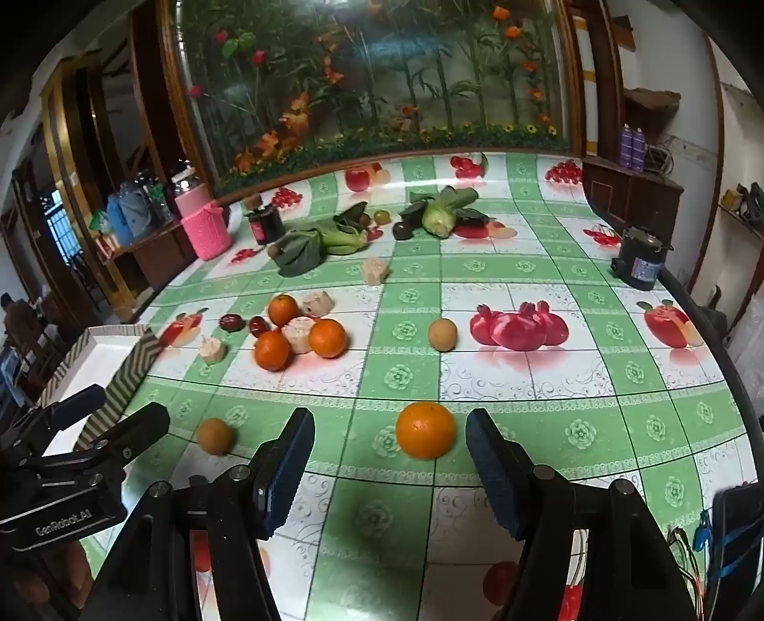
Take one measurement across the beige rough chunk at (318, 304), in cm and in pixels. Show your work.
Actual size ≈ 3.0 cm
Opposite edges: (302, 309), (331, 300)
Size in pixels = √((331 − 302)² + (309 − 300)²) = 30 px
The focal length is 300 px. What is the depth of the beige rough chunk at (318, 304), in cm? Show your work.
Depth = focal length × actual size ÷ size in pixels = 300 × 3.0 ÷ 30 = 30.0 cm
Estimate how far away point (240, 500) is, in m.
0.064
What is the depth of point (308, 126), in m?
1.005
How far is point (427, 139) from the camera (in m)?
1.021
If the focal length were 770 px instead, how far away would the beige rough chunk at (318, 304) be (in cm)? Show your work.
Depth = focal length × actual size ÷ size in pixels = 770 × 3.0 ÷ 30 = 77.0 cm
